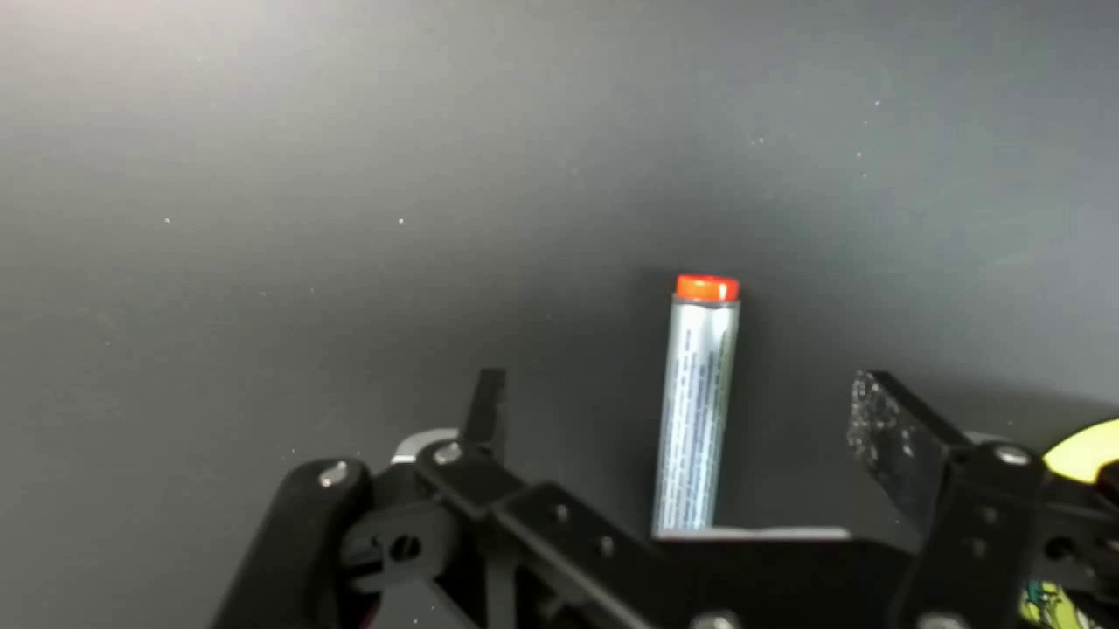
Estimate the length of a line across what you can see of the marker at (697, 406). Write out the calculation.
True span ≈ 1.8 cm
Edges: (663, 403), (728, 409)
Span in the image = sqrt((728 - 663)^2 + (409 - 403)^2) = 65 px
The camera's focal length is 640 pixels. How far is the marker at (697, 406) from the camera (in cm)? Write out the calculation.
Distance from the camera = focal length * true span / span in the image = 640 * 1.8 / 65 = 17.7 cm
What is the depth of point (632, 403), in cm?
19.9
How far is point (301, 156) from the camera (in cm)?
19.0
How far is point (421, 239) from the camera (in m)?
0.19
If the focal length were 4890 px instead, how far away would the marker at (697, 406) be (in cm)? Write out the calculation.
Distance from the camera = focal length * true span / span in the image = 4890 * 1.8 / 65 = 135.4 cm
